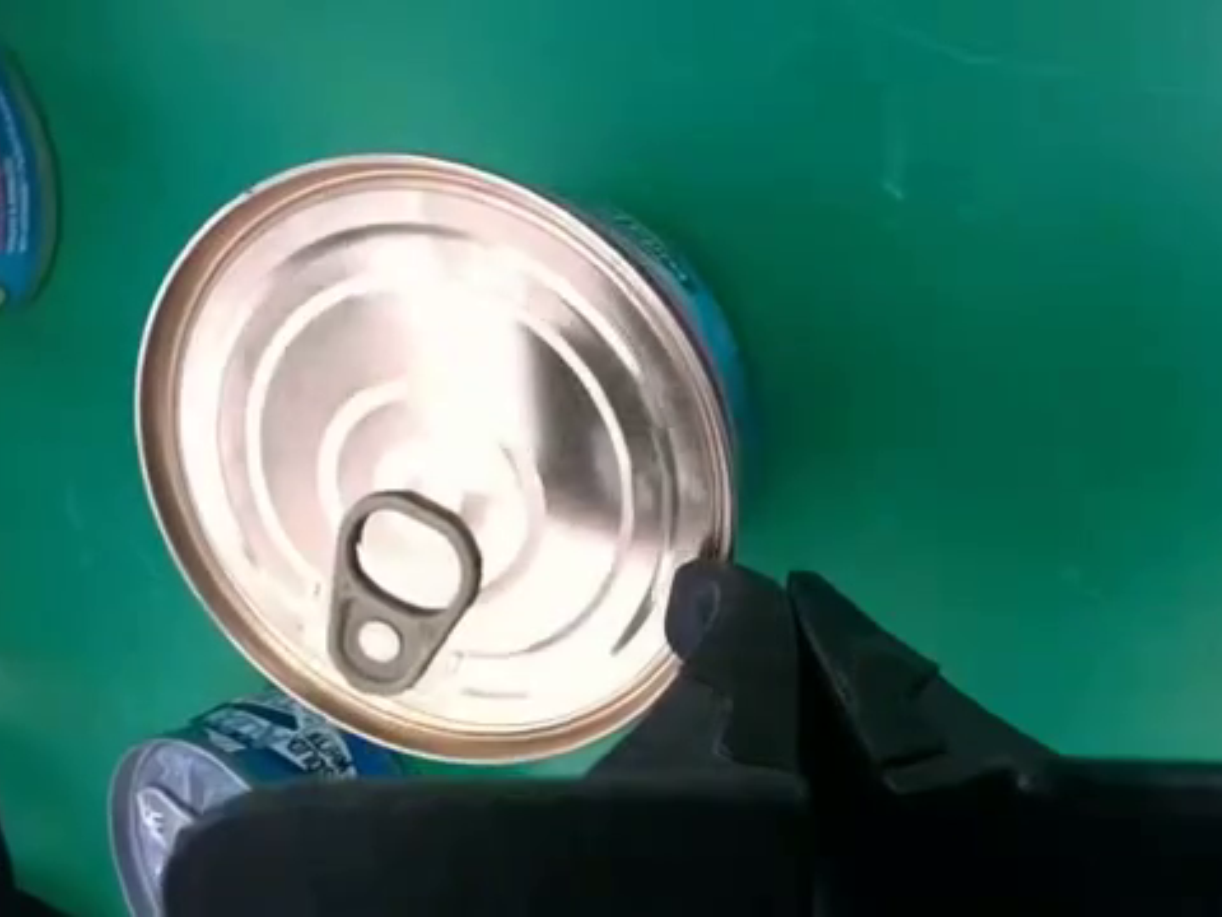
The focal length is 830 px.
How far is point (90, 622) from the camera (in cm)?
27.4
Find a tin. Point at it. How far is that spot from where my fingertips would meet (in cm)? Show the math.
Where the fingertips would meet: pixel (786, 605), depth ~ 10.9 cm
Tin: pixel (441, 378), depth ~ 11.6 cm
Ahead = object depth - fingertip depth = 11.6 - 10.9 = 0.7 cm
Right of the fingertips ~ -4.8 cm
Down from the fingertips ~ -3.1 cm
Distance = sqrt(ahead**2 + right**2 + down**2) = sqrt(0.7**2 + (-4.8)**2 + (-3.1)**2) = 5.8 cm
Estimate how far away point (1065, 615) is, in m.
0.132
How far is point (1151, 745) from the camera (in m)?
0.129
